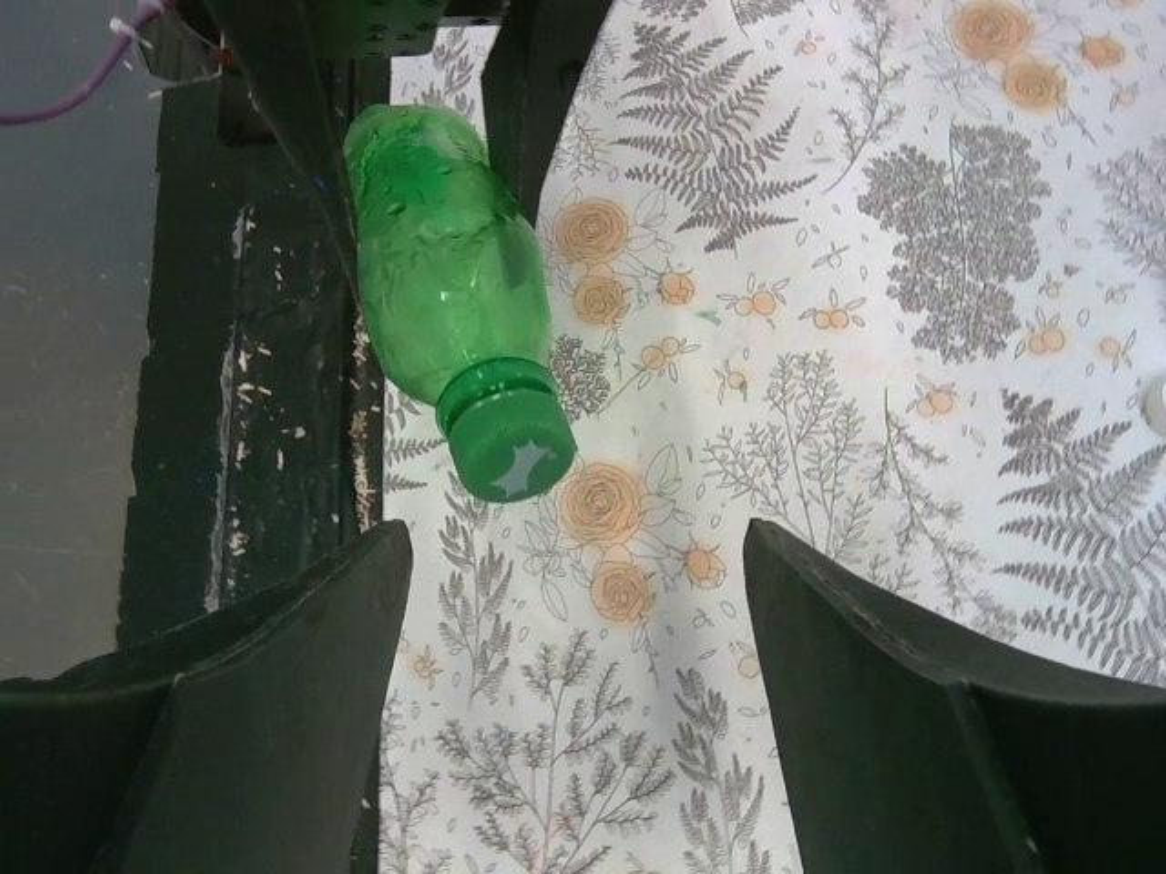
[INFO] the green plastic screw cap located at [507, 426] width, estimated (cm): 3
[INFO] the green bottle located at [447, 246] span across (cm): 5
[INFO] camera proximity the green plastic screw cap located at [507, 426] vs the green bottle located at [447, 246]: green plastic screw cap
